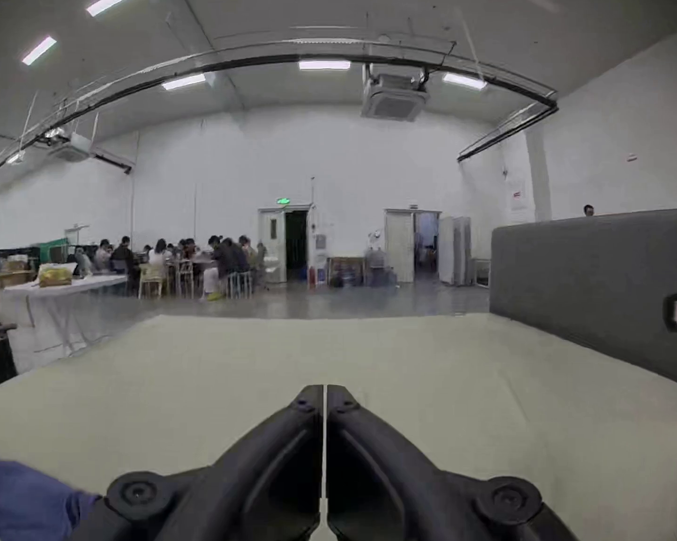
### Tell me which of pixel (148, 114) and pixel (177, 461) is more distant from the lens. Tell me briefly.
Pixel (148, 114).

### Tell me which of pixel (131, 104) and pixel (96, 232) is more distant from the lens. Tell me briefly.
Pixel (96, 232).

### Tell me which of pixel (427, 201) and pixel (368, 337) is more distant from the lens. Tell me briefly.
Pixel (427, 201).

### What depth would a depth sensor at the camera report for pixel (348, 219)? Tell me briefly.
Pixel (348, 219) sits about 24.4 ft away.

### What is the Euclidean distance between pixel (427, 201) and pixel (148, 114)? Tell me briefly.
They're about 29.7 ft apart.

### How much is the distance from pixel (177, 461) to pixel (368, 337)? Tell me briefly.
Around 2.8 ft, point to point.

